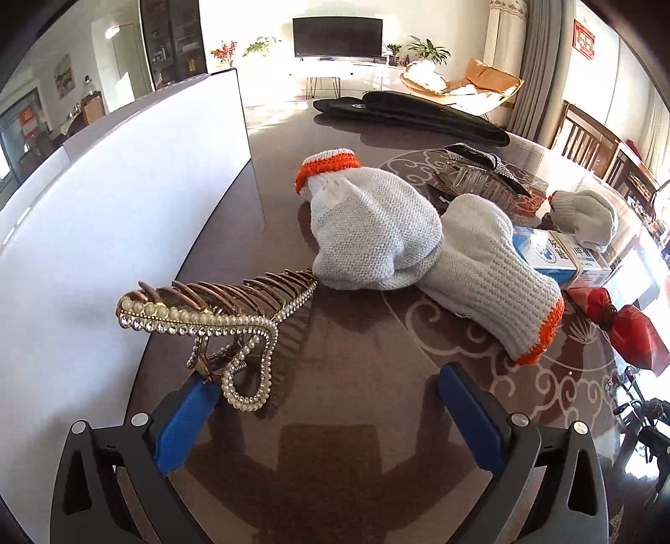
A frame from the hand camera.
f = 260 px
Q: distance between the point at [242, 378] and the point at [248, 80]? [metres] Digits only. 2.955
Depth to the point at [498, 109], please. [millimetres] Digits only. 1618
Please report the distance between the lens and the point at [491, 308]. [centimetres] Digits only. 10.7
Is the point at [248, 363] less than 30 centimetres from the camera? yes
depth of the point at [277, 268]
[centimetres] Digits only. 15.4
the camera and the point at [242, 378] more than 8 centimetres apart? yes
